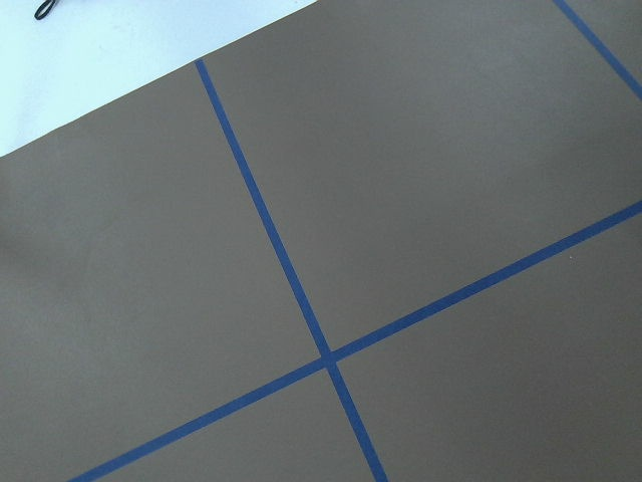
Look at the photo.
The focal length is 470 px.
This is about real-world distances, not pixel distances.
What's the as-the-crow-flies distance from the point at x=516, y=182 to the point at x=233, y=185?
about 28.8 cm
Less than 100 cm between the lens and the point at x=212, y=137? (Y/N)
Y
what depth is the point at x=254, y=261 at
about 46.9 cm
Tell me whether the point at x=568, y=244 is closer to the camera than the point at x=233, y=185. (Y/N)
Y
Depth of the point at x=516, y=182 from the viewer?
about 45.6 cm
